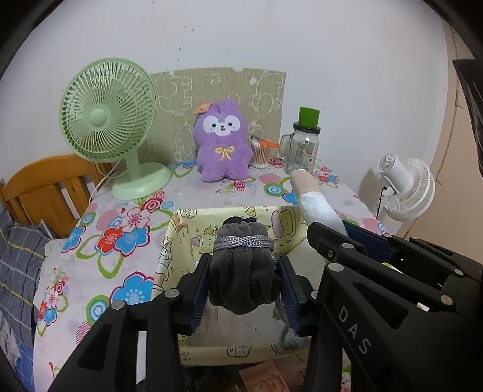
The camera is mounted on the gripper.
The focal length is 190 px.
[request] Camera-to-roll range?
A) 14.9 centimetres
B) 8.4 centimetres
C) 26.5 centimetres
[reply] A
[request] Could you tell me whether the grey velvet drawstring pouch would fit into a gap 6.5 centimetres wide?
A) No
B) Yes
[reply] B
[request] Between the grey velvet drawstring pouch and the yellow cartoon-print fabric box, which is at greater depth?
A) the grey velvet drawstring pouch
B) the yellow cartoon-print fabric box
[reply] B
[request] Estimate the real-world distance between the roll seen at (311,199) and the yellow cartoon-print fabric box seen at (181,229).
A) 9.2 centimetres
B) 22.0 centimetres
C) 34.0 centimetres
D) 14.3 centimetres
[reply] D
